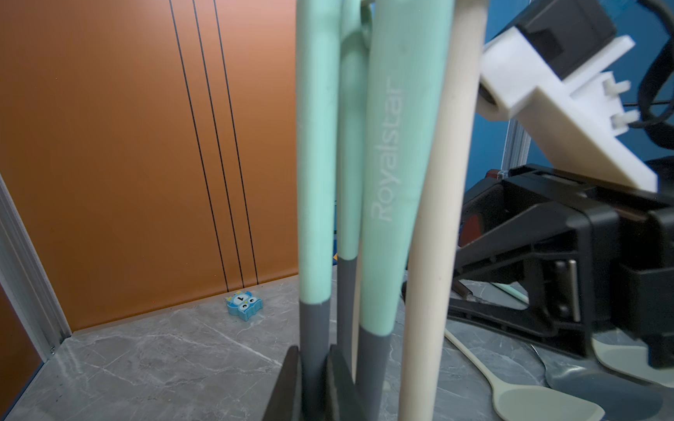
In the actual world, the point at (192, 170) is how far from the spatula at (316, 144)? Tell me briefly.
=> About 54 cm apart.
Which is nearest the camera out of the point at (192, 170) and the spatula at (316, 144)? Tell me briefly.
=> the spatula at (316, 144)
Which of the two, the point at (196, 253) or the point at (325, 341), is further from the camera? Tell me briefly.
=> The point at (196, 253) is the farther one.
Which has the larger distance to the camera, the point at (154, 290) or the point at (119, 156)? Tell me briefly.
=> The point at (154, 290).
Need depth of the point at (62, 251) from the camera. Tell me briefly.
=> About 46 cm.
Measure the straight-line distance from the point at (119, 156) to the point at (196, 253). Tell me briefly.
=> My estimate is 23 cm.
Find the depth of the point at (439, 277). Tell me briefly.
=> Close to 8 cm.
